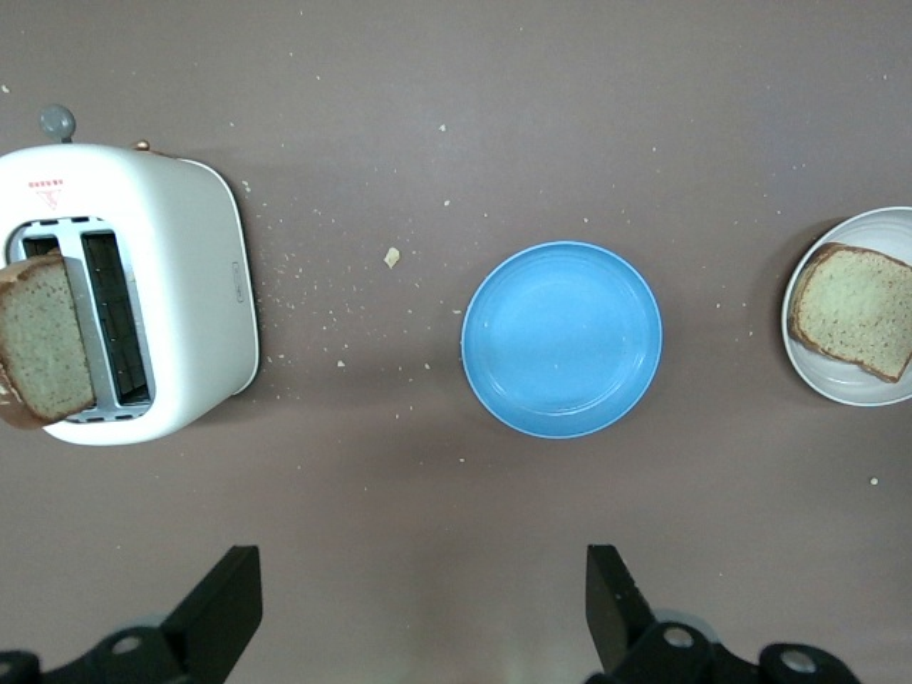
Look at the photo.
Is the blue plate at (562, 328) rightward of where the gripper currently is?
yes

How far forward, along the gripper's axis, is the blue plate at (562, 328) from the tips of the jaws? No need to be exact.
402 millimetres

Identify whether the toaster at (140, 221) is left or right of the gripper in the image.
left

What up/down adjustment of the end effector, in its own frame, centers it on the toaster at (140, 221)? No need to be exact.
131 millimetres up

